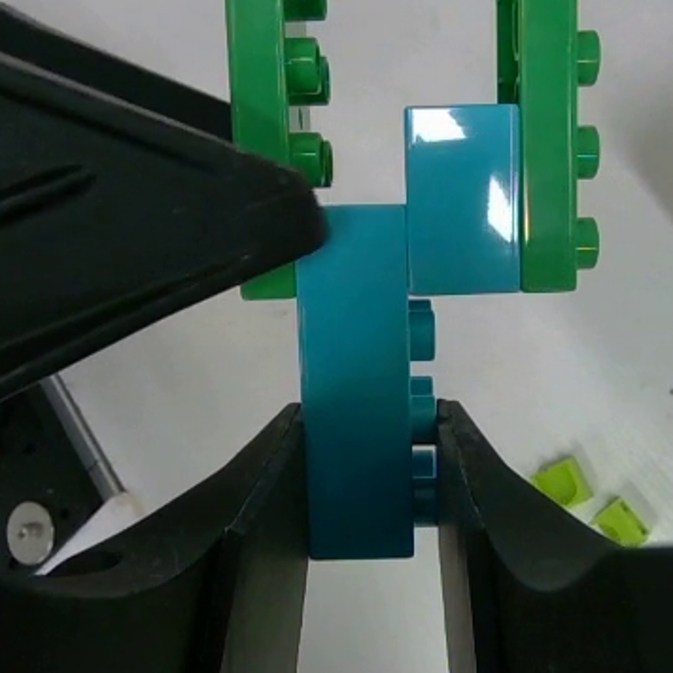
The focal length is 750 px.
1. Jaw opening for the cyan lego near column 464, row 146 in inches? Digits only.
0.7
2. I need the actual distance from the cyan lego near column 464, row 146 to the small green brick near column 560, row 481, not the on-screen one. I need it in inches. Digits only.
6.8
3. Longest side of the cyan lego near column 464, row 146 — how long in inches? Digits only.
1.2
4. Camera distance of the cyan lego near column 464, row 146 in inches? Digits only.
4.8
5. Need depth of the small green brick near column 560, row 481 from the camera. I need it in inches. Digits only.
10.4
